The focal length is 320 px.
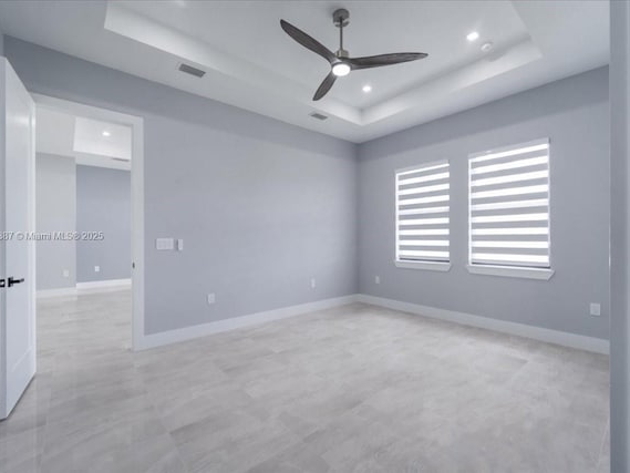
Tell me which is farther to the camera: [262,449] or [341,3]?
[341,3]

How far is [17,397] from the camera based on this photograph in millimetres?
2416

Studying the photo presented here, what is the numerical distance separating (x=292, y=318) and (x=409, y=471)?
3163mm

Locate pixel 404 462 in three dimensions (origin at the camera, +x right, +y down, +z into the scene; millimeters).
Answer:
(499, 1257, 1790)

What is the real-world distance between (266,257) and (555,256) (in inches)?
141

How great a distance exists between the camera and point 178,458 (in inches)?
72.6

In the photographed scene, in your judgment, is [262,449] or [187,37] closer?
[262,449]

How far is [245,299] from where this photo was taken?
174 inches

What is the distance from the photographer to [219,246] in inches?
164

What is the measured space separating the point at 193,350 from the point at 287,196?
251 cm

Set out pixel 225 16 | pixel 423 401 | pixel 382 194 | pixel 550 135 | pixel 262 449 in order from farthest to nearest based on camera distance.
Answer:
pixel 382 194 > pixel 550 135 > pixel 225 16 > pixel 423 401 > pixel 262 449

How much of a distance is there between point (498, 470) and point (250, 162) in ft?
13.3

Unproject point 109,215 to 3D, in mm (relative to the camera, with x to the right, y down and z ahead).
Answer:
(-5198, -531, 8151)

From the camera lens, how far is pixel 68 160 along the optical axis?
709 centimetres

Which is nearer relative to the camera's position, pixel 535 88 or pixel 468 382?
pixel 468 382

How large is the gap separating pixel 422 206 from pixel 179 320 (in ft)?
12.3

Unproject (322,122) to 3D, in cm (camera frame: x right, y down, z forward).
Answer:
(12, -174, 493)

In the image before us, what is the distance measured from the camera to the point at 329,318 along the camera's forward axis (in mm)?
4769

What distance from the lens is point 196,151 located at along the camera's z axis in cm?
398

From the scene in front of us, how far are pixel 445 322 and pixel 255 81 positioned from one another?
396 centimetres

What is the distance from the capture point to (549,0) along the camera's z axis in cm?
245

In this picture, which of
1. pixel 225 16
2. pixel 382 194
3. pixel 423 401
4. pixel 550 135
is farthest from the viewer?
pixel 382 194

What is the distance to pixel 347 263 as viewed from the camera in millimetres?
5814
